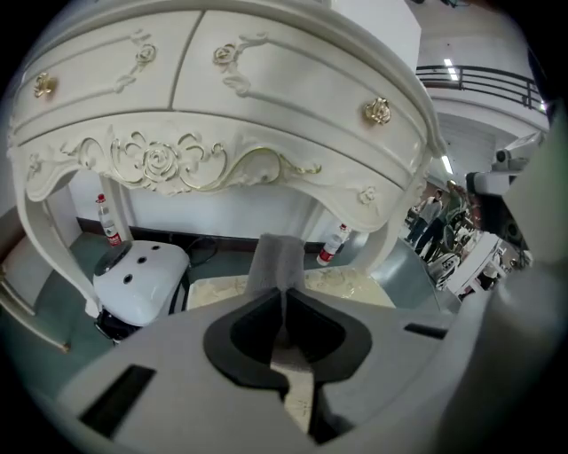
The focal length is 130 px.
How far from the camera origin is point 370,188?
163 millimetres

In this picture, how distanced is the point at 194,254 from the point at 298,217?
606 millimetres

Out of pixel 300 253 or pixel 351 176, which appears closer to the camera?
pixel 300 253

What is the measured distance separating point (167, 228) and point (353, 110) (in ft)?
2.725

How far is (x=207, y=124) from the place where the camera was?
9.5 centimetres

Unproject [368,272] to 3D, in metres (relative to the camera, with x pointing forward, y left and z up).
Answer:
(0.343, -0.252, -0.141)

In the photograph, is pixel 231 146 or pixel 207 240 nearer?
pixel 231 146

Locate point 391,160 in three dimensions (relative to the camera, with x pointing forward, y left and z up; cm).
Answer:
(14.7, -15.2, 9.1)

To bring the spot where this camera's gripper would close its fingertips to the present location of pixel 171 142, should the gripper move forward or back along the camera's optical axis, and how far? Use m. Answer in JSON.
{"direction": "back", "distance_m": 0.019}

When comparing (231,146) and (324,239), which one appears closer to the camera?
(231,146)

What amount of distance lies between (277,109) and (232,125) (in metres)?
0.044

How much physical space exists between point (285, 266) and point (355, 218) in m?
0.147

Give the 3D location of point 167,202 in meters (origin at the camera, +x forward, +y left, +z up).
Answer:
(0.499, 0.533, 0.103)

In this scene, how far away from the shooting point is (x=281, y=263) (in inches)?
4.23

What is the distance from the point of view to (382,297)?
205 millimetres

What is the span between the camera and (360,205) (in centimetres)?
17.7

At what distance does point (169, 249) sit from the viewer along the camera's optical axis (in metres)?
0.362

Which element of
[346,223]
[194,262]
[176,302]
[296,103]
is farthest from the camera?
[194,262]

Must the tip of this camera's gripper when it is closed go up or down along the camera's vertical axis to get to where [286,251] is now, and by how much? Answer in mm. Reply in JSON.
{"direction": "up", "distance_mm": 31}

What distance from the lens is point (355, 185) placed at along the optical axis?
6.24 inches

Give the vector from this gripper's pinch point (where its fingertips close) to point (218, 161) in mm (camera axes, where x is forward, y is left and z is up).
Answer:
(6, 71, 115)

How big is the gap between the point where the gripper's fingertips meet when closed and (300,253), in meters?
0.030

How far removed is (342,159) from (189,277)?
2.363 feet

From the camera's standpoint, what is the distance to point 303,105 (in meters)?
0.104

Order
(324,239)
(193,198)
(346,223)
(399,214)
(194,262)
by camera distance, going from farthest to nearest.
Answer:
(324,239) > (194,262) > (193,198) > (399,214) > (346,223)

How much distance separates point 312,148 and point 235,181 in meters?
0.088

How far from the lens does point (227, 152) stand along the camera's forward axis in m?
0.114
